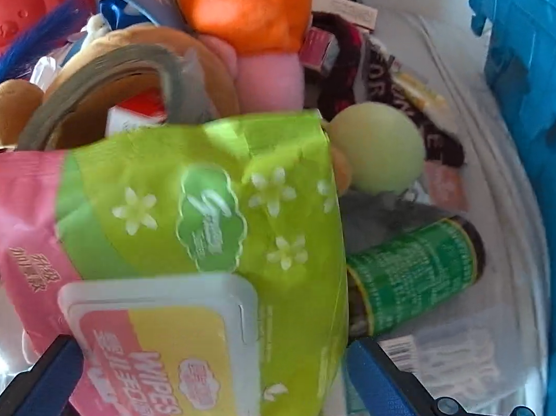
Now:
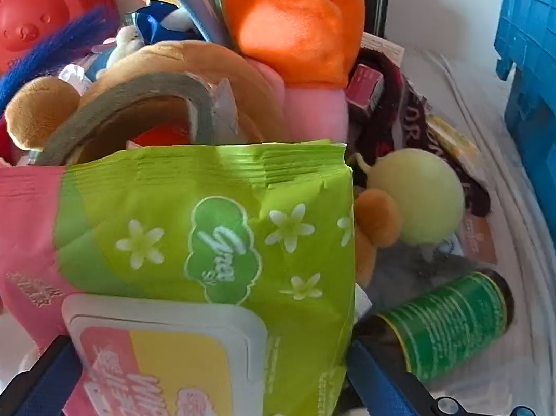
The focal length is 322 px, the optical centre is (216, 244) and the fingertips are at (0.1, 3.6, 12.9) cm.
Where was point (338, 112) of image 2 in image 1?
[291, 75]
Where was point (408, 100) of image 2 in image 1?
[371, 58]
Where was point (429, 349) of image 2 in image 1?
[390, 292]
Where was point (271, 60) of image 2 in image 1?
[222, 34]
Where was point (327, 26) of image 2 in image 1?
out of view
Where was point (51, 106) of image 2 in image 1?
[16, 107]
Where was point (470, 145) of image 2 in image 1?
[438, 98]
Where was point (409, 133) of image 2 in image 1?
[375, 90]
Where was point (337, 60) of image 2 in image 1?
[282, 26]
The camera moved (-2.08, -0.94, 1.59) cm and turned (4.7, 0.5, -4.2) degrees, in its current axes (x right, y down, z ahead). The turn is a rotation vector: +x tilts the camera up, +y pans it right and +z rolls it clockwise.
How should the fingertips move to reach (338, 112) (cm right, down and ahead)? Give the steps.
Same point in image 1: (291, 75)
Lens distortion: too large to triangulate
Depth by eye ~ 17.4 cm
Right of the camera ~ 7.4 cm
Down from the camera ~ -8.1 cm
From the fingertips = (right, down, depth) - fingertips = (7.4, -8.1, 17.4) - (0.1, 3.6, 12.9) = (7.3, -11.7, 4.5) cm
Between the fingers? no
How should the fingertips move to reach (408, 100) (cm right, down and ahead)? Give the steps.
Same point in image 1: (371, 58)
Lens distortion: too large to triangulate
Depth by eye ~ 21.5 cm
Right of the camera ~ 16.2 cm
Down from the camera ~ -12.2 cm
From the fingertips = (right, down, depth) - fingertips = (16.2, -12.2, 21.5) - (0.1, 3.6, 12.9) = (16.1, -15.8, 8.6) cm
Between the fingers? no
